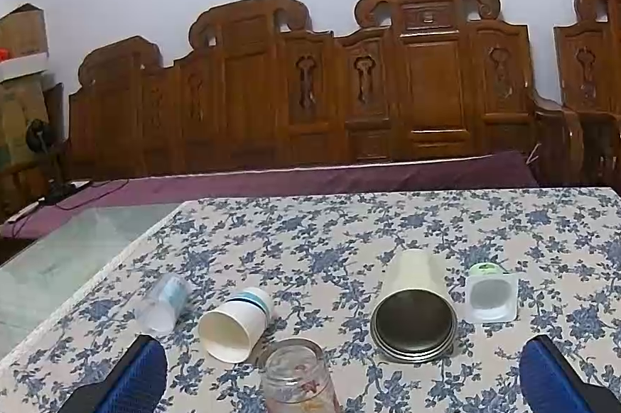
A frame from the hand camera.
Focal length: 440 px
1. Looking at the paper cup at pixel column 232, row 328, how wide is it in centimeters?
6
2. Depth reading at the paper cup at pixel column 232, row 328 in centimeters?
46
